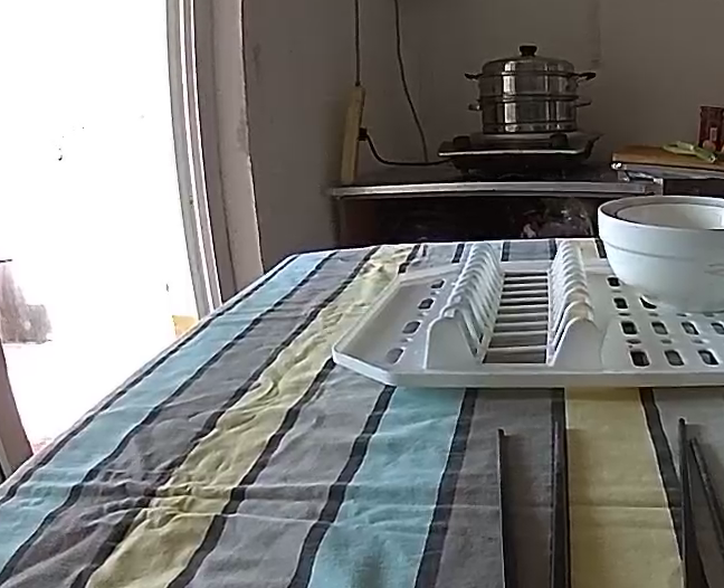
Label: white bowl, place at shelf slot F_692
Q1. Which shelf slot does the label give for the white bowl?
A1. Shelf slot F_692

Q2. Quick one: depth of the point at (514, 18)?
A2. 1.8 m

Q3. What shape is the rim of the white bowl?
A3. Round

Q4. Looking from the camera, how much further away is the steamer pot at pixel (529, 92) than the striped tablecloth at pixel (165, 533)?
A4. 1.2 m

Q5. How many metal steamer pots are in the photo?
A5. There is one metal steamer pot.

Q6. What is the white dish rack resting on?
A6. The striped tablecloth

